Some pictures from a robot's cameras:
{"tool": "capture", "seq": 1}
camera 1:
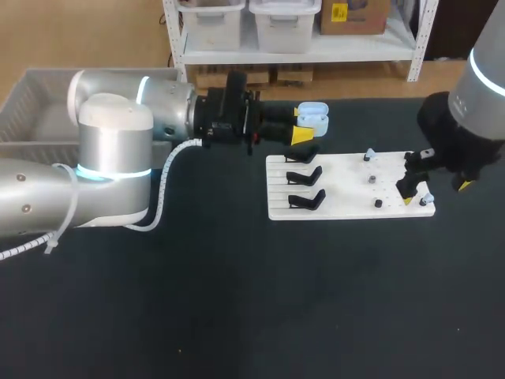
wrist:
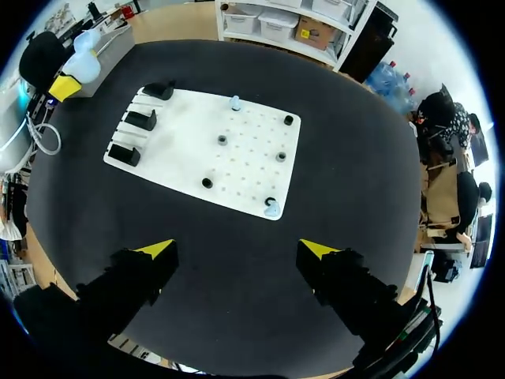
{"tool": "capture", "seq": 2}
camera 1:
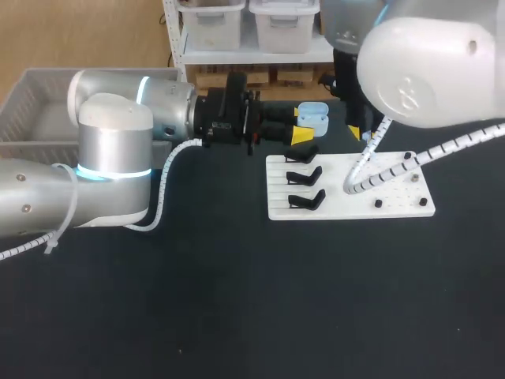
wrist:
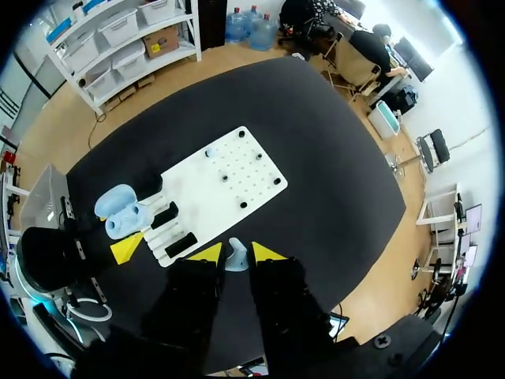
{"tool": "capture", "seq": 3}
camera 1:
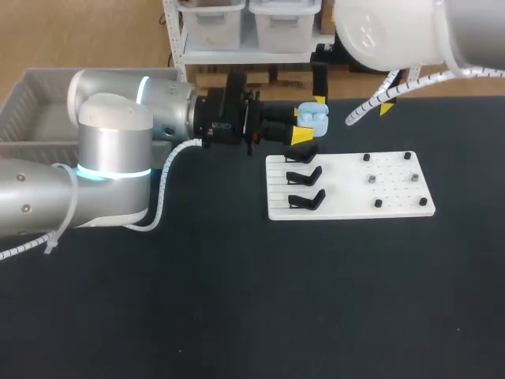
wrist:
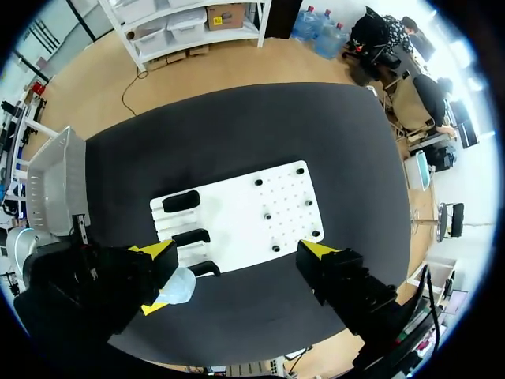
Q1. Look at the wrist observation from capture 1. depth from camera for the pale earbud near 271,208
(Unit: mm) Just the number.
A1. 174

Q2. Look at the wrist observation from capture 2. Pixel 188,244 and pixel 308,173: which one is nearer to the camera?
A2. pixel 188,244

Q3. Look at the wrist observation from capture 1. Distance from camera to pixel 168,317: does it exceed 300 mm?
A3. No.

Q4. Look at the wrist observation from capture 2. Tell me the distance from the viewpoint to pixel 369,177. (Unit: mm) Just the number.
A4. 366

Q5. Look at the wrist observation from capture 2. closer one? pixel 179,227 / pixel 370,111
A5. pixel 179,227

